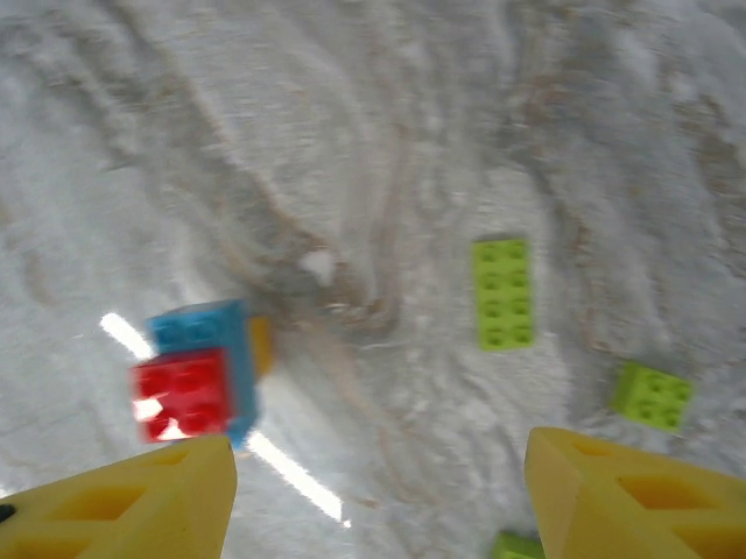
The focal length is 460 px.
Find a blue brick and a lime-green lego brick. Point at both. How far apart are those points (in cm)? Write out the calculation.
Blue brick: pixel (205, 325), depth ≈ 19.3 cm
Lime-green lego brick: pixel (501, 261), depth ≈ 26.1 cm
Offset across the image ≈ 14.8 cm
Depth offset = 26.1 − 19.3 = 6.8 cm
Distance = √(offset across the image² + depth offset²) = √(14.8² + 6.8²) = 16.3 cm
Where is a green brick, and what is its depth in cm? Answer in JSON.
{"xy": [511, 542], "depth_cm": 27.9}
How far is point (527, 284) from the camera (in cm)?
26.1
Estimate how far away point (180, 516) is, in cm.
7.1
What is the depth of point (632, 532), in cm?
5.7
